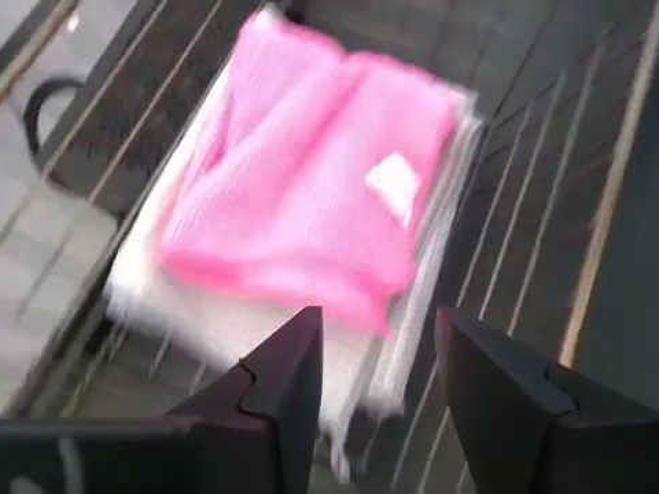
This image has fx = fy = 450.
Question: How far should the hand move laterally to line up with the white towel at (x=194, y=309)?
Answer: left 9.1 centimeters

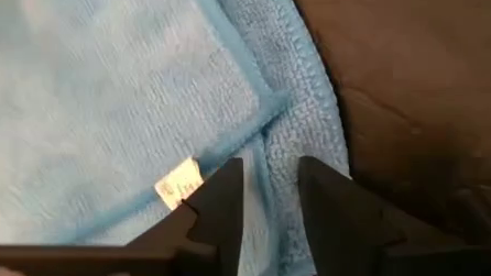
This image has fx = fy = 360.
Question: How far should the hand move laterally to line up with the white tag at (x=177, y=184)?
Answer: left 3.2 centimeters

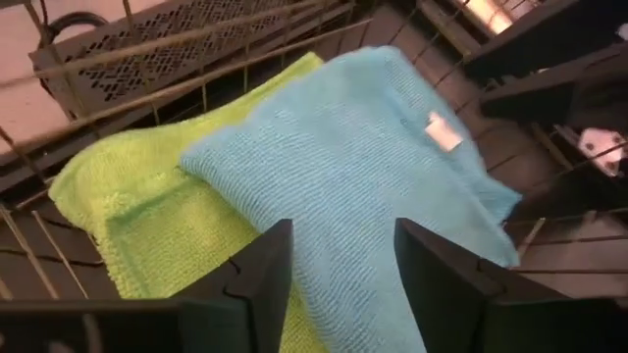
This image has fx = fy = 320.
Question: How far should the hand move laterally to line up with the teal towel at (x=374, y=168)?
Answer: right 2.1 centimeters

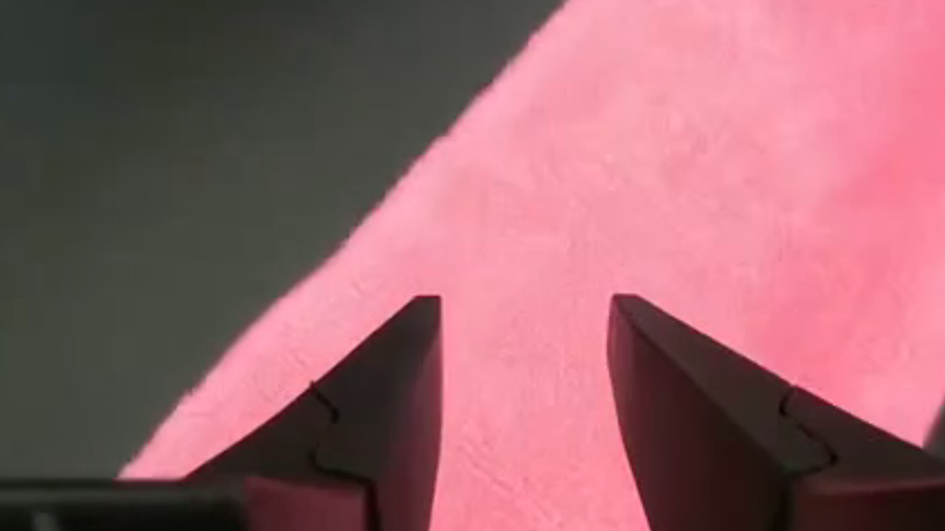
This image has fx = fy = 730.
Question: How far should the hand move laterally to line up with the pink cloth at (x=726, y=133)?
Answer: right 6.3 centimeters

